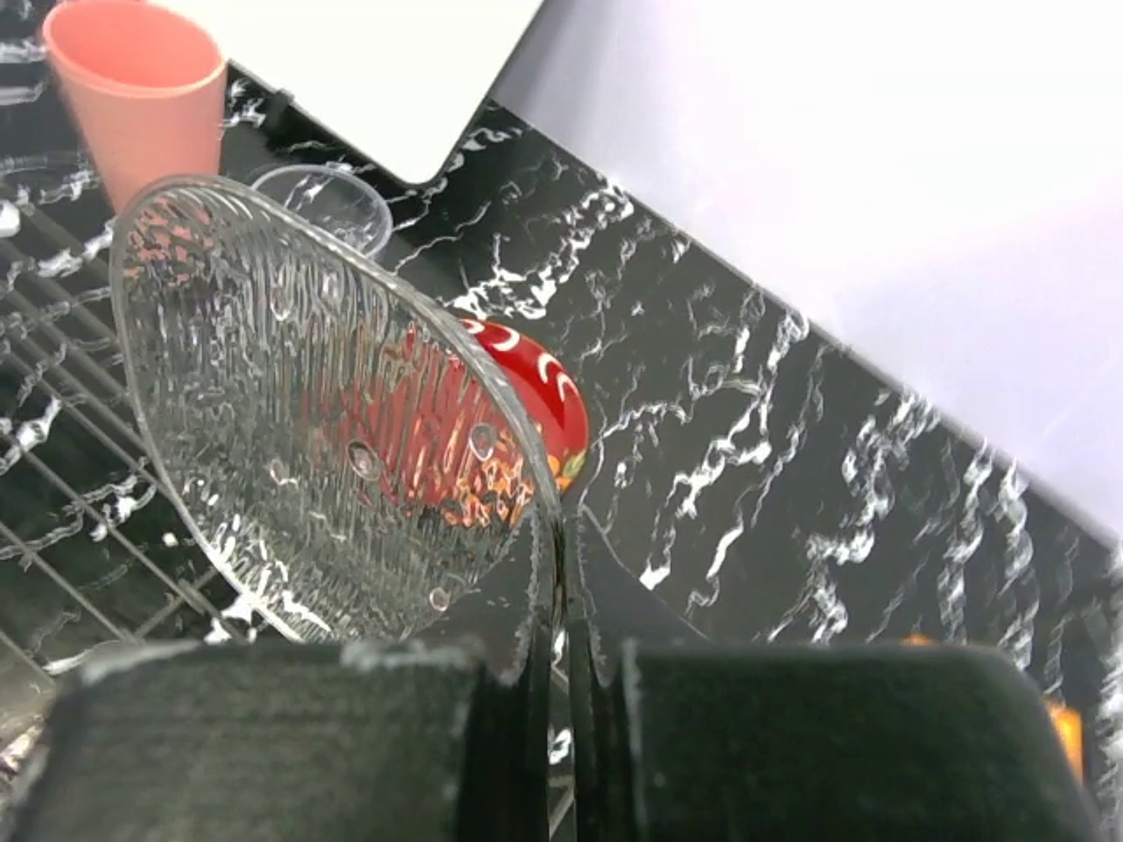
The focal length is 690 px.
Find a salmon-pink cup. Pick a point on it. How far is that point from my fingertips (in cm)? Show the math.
Where the fingertips would meet: at (560, 518), depth ≈ 14.9 cm
Salmon-pink cup: at (153, 132), depth ≈ 38.2 cm
Ahead = object depth − fingertip depth = 38.2 − 14.9 = 23.3 cm
Right of the fingertips ≈ -23.1 cm
Down from the fingertips ≈ -18.6 cm
Total distance = √(ahead² + right² + down²) = √(23.3² + (-23.1)² + (-18.6)²) = 37.7 cm
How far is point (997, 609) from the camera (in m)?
0.556
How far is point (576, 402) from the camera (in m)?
0.491
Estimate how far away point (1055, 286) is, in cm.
54.7
